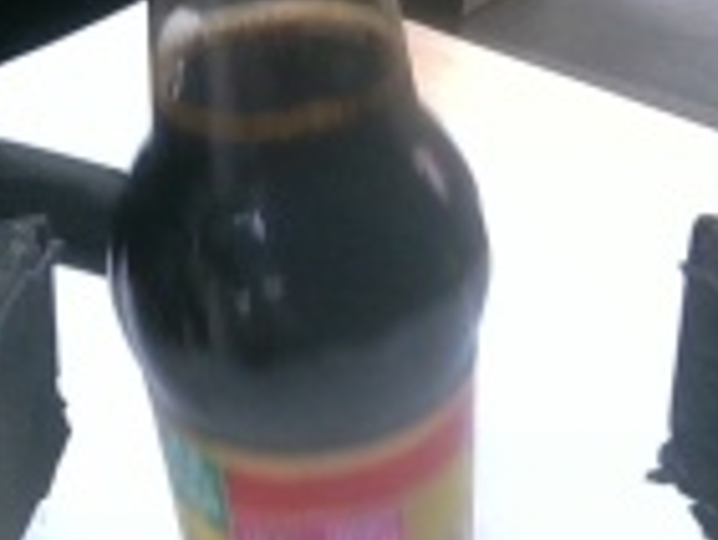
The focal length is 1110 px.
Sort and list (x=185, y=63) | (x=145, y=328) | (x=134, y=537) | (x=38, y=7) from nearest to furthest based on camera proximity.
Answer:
(x=185, y=63), (x=145, y=328), (x=134, y=537), (x=38, y=7)

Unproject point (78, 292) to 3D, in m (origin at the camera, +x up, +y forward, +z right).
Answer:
(-0.009, 0.426, -0.110)

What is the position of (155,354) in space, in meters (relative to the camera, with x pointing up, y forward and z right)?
(-0.013, 0.178, -0.033)

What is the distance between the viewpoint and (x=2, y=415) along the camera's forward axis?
3.22 inches

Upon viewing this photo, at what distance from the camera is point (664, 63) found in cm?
187.5

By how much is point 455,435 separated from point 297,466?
0.03 m

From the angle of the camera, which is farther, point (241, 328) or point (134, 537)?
point (134, 537)

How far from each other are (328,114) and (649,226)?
30.9 centimetres

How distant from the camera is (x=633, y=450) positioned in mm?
354

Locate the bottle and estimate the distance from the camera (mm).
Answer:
[313, 379], 171 mm

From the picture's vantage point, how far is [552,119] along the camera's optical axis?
544mm

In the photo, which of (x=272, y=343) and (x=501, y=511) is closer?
(x=272, y=343)

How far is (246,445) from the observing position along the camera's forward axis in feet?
0.59

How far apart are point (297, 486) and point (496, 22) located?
191.6 cm

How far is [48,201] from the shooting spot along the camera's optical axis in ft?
0.76

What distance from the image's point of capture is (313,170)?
0.16 metres

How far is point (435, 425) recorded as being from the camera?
0.19m
